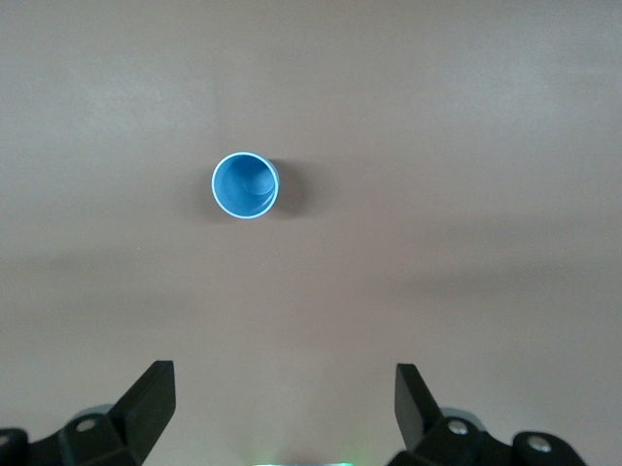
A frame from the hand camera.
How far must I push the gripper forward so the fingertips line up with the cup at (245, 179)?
0.391 m

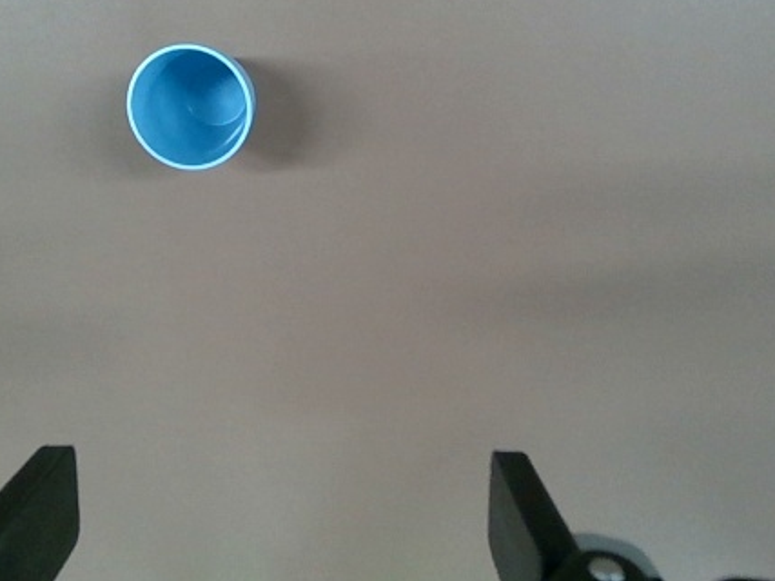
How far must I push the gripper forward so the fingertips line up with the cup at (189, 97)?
0.389 m

